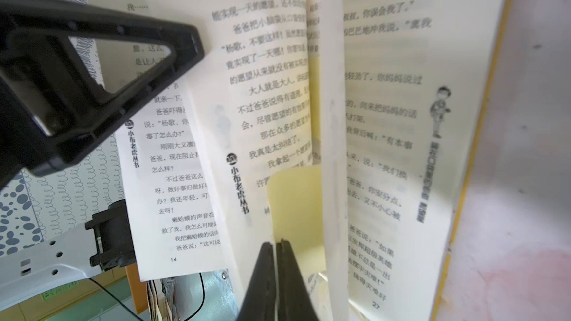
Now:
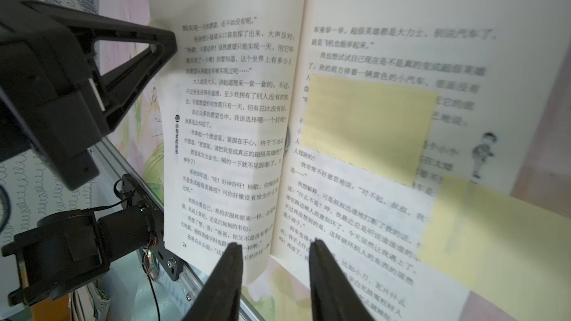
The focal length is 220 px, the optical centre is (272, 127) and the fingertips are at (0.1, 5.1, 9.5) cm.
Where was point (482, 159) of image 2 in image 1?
[440, 117]
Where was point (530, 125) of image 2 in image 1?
[480, 72]
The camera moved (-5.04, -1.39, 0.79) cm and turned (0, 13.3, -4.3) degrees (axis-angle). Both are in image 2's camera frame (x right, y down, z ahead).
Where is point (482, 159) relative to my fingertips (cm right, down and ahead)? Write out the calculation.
Match in image 1: (440, 117)
Lens distortion: small
With the camera's turn undone = (440, 117) rotated by (0, -13.3, 4.3) degrees = (371, 128)
Disparity in x = 371 - 482 = -111 px
Pixels from centre = 371 - 272 = 99 px
Depth = (focal length * move right - pixels from centre * move ahead) / disparity = (220 * (-5.04) - 99 * 0.79) / (-111) = (-1108.8 - 78.21) / (-111) = -1187.01 / (-111) = 10.7 cm
Right of the camera = (x - centre x) * depth / focal length = (482 - 272) * 10.7 / 220 = 10.2 cm
Down from the camera = (y - centre y) * depth / focal length = (159 - 127) * 10.7 / 220 = 1.6 cm
From the fingertips = (right, down, depth) - fingertips = (10.2, 1.6, 10.7) - (0.1, 5.1, 9.5) = (10.1, -3.5, 1.2) cm
Is that point where the fingertips would close? no
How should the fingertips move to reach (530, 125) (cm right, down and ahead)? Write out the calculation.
Match in image 1: (480, 72)
Lens distortion: small
With the camera's turn undone = (480, 72) rotated by (0, -13.3, 4.3) degrees = (402, 92)
Disparity in x = 402 - 530 = -128 px
Pixels from centre = 402 - 272 = 130 px
Depth = (focal length * move right - pixels from centre * move ahead) / disparity = (220 * (-5.04) - 130 * 0.79) / (-128) = (-1108.8 - 102.7) / (-128) = -1211.5 / (-128) = 9.5 cm
Right of the camera = (x - centre x) * depth / focal length = (530 - 272) * 9.5 / 220 = 11.1 cm
Down from the camera = (y - centre y) * depth / focal length = (125 - 127) * 9.5 / 220 = -0.1 cm
From the fingertips = (right, down, depth) - fingertips = (11.1, -0.1, 9.5) - (0.1, 5.1, 9.5) = (11.0, -5.2, 0.0) cm
Is that point where the fingertips would close? no
